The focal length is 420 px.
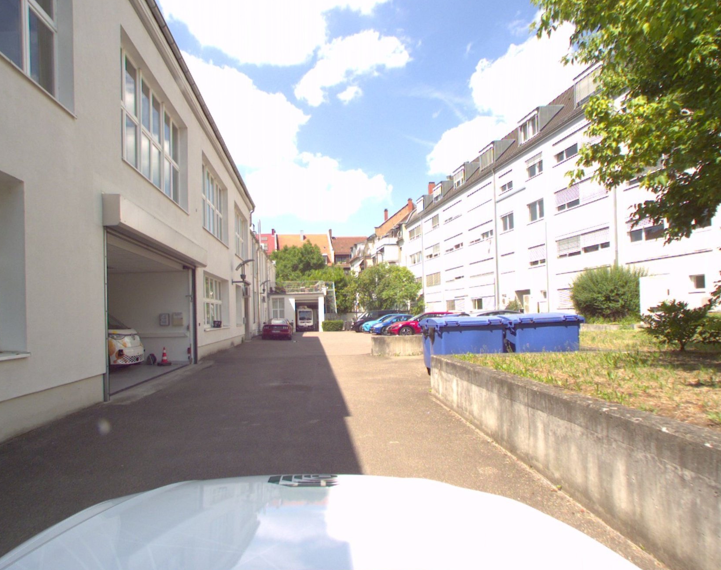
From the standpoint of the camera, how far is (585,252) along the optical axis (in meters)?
32.9

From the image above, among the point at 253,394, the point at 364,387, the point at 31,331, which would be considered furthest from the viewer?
the point at 364,387

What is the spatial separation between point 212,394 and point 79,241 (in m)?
3.61

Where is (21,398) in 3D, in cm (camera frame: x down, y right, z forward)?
(145, -444, 488)

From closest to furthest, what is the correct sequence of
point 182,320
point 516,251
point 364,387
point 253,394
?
point 253,394 < point 364,387 < point 182,320 < point 516,251

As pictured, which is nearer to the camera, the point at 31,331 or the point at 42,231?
the point at 31,331

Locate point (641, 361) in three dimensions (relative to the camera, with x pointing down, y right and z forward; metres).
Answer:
(0.97, 3.45, 5.85)

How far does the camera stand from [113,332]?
10721mm

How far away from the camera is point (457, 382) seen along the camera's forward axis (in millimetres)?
6084

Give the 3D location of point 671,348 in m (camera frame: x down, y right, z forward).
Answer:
(1.03, 4.85, 7.52)

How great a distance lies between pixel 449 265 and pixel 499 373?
40380 millimetres

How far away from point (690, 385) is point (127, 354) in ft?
37.9

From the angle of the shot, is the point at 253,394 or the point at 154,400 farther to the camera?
the point at 253,394

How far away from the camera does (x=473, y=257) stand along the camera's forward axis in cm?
3998

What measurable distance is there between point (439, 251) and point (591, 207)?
813 inches

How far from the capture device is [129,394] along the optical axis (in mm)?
7789

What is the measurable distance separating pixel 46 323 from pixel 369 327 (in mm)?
29631

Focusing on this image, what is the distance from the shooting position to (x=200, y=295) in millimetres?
14097

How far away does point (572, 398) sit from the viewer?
354 centimetres

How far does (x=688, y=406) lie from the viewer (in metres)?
3.13

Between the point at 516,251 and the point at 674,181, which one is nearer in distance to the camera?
the point at 674,181

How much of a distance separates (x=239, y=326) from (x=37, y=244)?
54.9 ft

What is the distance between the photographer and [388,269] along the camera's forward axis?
51698 mm
